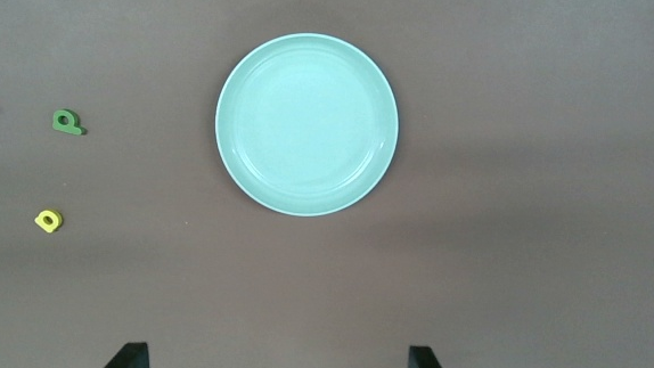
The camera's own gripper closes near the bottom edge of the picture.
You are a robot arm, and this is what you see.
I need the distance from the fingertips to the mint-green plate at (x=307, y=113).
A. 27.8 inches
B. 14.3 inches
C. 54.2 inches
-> B. 14.3 inches
